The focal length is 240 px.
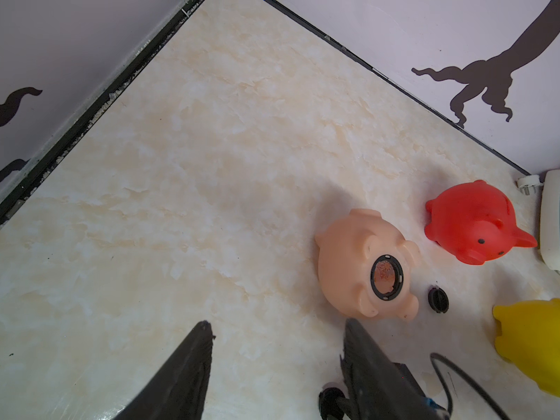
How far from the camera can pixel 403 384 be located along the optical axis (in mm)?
66

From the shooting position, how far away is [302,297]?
0.313m

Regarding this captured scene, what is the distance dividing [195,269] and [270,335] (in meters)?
0.116

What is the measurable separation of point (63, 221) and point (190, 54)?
28.1 centimetres

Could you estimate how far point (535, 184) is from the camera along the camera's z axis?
53.1cm

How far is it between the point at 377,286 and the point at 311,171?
7.28 inches

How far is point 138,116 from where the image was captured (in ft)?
1.001

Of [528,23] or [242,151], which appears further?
[528,23]

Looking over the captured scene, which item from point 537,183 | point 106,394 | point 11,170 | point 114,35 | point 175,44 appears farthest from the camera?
point 537,183

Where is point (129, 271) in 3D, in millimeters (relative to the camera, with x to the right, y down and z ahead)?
(-165, 63, 257)

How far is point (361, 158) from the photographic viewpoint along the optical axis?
16.30 inches

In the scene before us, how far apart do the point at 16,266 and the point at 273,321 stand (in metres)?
0.270

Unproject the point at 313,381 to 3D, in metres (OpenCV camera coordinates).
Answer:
(0.039, 0.192, 0.290)

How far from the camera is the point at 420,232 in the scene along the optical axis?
411 millimetres

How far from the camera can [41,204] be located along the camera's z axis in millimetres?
247

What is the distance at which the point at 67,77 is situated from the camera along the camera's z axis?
0.928 feet

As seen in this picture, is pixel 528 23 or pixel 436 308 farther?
pixel 528 23
